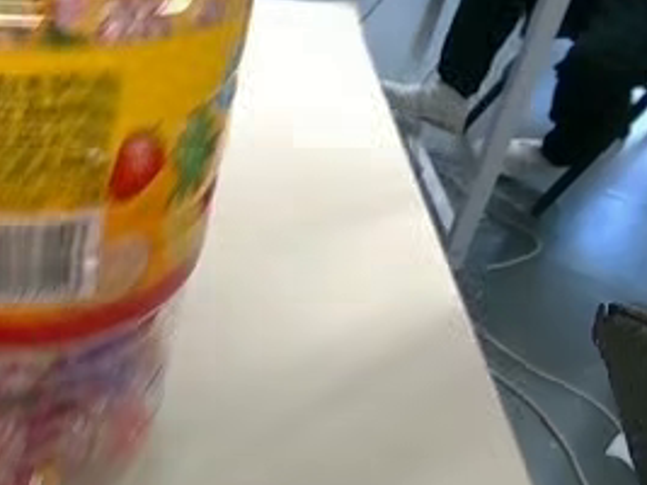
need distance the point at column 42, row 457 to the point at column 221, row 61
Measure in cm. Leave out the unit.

11.2

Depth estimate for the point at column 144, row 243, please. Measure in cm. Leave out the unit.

20.7

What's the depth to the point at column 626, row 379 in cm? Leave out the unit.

10.1

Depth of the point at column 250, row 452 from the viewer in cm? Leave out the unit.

29.8

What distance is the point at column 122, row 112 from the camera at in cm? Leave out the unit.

18.1

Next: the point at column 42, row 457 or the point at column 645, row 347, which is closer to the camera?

point at column 645, row 347

